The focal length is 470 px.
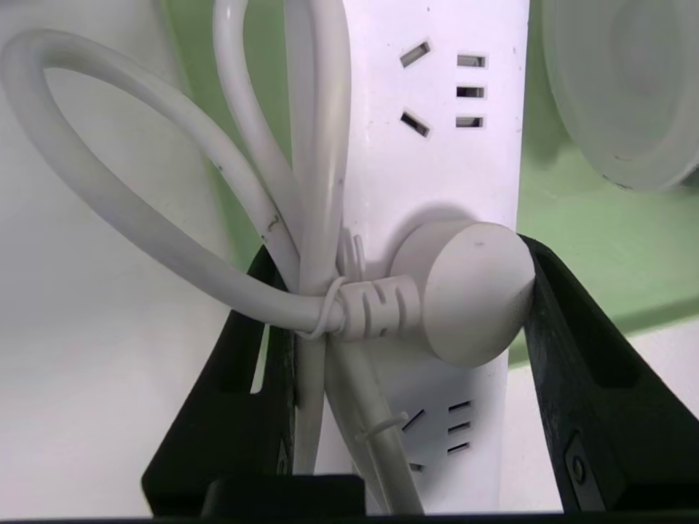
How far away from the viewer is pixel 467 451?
0.439 feet

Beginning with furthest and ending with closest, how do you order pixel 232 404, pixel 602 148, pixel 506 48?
1. pixel 602 148
2. pixel 506 48
3. pixel 232 404

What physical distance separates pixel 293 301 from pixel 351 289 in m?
0.012

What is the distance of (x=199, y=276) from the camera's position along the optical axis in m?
0.090

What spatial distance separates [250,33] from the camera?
0.224 metres

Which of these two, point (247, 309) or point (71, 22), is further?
point (71, 22)

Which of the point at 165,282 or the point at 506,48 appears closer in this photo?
the point at 506,48

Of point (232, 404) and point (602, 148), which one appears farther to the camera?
point (602, 148)

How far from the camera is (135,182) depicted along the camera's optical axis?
0.234 metres

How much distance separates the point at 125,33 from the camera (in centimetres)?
22.5

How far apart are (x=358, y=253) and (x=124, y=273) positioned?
17.6 cm

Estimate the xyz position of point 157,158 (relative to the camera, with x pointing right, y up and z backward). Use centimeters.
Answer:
(-9.3, 5.1, -23.3)

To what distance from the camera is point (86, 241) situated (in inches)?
9.34

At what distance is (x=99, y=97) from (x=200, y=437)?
20.7cm

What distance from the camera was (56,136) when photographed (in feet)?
0.268

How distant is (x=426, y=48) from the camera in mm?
103

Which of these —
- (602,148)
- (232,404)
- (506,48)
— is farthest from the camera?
(602,148)

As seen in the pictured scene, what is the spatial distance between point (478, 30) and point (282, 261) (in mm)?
69

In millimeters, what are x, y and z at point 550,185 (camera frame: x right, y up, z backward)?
(104, 39, -238)

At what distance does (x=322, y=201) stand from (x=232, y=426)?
0.150ft

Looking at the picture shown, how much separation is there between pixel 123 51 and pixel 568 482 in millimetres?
248

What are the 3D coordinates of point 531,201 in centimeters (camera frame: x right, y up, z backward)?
(9.4, 3.1, -23.9)

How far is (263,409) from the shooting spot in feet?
0.271
